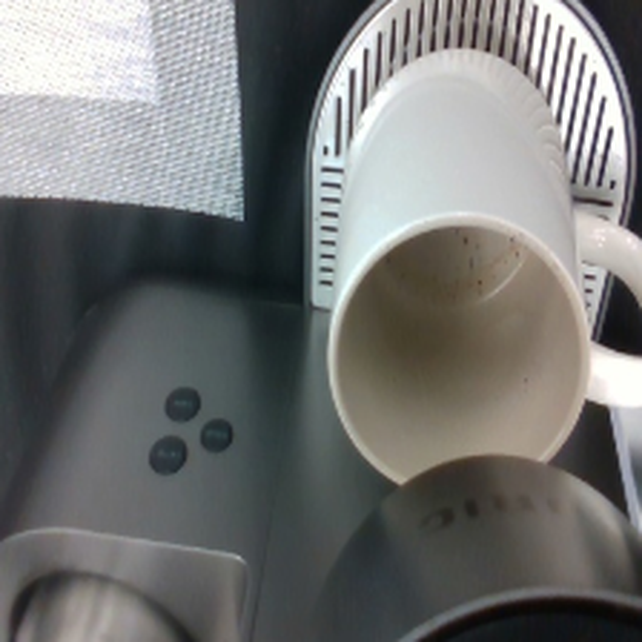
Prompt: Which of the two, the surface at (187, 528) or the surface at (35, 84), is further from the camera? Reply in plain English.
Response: Of the surface at (187, 528) and the surface at (35, 84), the camera is farther from the surface at (35, 84).

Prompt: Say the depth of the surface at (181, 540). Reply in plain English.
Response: The camera is separated from the surface at (181, 540) by 288 millimetres.

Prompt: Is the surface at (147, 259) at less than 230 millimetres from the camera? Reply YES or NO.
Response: NO

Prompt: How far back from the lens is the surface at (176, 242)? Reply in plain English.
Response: In this image, the depth of the surface at (176, 242) is roughly 391 millimetres.

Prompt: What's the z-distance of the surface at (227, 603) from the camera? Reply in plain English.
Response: Seen from the camera, the surface at (227, 603) lies at a depth of 296 millimetres.

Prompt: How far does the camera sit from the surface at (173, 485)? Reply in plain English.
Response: The z-distance from the camera to the surface at (173, 485) is 304 millimetres.

